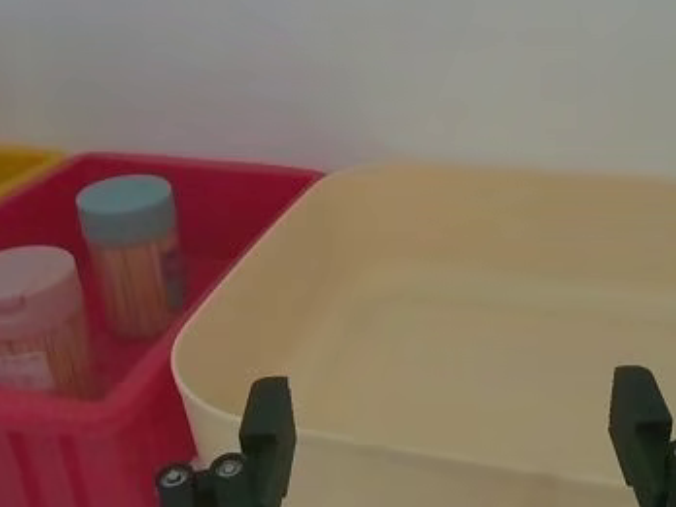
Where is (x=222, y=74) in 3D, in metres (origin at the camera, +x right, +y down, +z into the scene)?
(-0.072, -0.113, 0.491)

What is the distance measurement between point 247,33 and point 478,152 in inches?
6.26

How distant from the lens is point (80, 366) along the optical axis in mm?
368

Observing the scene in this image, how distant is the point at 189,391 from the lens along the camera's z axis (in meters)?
0.28

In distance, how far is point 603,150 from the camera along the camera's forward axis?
43.5cm

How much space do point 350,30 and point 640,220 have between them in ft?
0.67

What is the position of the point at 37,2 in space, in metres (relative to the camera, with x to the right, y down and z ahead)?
(-0.193, -0.163, 0.509)

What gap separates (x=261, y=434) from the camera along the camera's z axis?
0.504 feet

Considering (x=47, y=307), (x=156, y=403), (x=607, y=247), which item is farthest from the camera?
(x=607, y=247)

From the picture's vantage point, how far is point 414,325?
44.5cm

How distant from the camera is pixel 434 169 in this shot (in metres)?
0.46

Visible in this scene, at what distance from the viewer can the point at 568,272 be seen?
458 mm

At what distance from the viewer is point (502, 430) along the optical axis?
1.194ft

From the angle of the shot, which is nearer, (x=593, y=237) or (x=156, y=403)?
(x=156, y=403)

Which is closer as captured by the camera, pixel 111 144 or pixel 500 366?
pixel 500 366

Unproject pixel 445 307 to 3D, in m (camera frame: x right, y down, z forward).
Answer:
(0.065, 0.033, 0.460)

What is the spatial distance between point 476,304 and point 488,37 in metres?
0.16

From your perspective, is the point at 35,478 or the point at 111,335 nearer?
the point at 35,478

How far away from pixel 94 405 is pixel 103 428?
1.1cm

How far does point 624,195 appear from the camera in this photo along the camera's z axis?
42.8 cm

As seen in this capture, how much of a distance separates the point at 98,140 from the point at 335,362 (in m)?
0.25

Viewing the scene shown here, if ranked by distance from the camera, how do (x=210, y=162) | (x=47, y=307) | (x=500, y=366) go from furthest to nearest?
(x=210, y=162) > (x=500, y=366) > (x=47, y=307)

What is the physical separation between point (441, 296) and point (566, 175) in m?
0.10
